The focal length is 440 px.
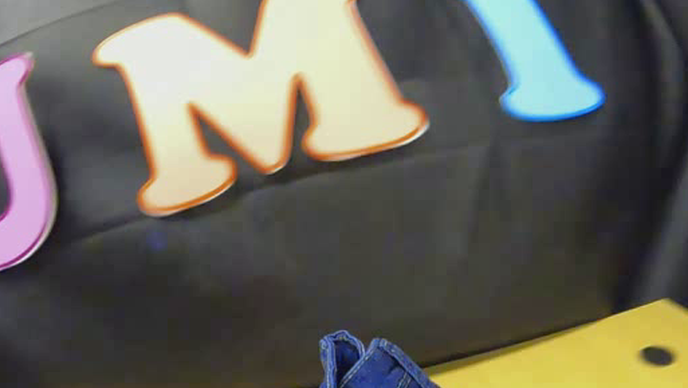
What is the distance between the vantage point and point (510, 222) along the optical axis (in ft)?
1.92

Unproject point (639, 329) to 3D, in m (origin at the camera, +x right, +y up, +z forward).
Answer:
(0.458, -0.181, 0.515)

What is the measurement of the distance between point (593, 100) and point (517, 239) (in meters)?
0.30

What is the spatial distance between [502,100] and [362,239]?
0.31m

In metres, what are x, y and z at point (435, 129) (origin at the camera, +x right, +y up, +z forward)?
(0.124, 0.105, 0.580)

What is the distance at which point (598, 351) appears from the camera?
1.607ft

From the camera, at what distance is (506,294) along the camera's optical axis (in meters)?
0.58

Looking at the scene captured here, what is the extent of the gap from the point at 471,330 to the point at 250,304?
0.32 m

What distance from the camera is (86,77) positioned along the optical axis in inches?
20.80

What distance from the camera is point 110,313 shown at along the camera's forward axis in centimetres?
52.5

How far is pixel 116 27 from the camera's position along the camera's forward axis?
0.54 metres

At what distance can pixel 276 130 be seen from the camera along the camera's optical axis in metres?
0.56

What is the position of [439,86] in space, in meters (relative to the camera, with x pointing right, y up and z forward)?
(0.135, 0.178, 0.586)

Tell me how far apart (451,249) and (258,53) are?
399 millimetres

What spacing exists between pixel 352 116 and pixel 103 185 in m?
0.35

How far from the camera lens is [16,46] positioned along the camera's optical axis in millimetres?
506

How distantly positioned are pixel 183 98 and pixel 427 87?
1.072 feet

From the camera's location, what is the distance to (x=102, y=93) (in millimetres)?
534
